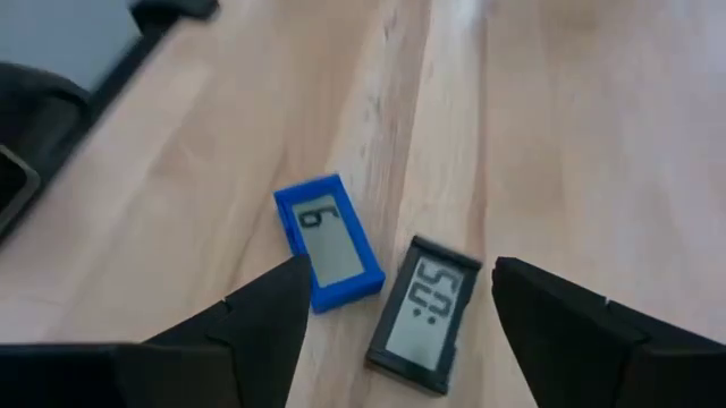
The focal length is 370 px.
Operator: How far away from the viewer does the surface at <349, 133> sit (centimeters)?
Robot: 22.0 centimeters
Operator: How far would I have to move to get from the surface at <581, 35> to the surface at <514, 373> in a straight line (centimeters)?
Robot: 27.2 centimeters
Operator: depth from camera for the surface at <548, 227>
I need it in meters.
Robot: 0.198 meters
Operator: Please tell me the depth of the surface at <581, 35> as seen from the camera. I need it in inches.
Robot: 11.5 inches
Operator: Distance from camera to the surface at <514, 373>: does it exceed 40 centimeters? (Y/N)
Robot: N
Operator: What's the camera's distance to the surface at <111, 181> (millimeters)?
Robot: 190 millimeters
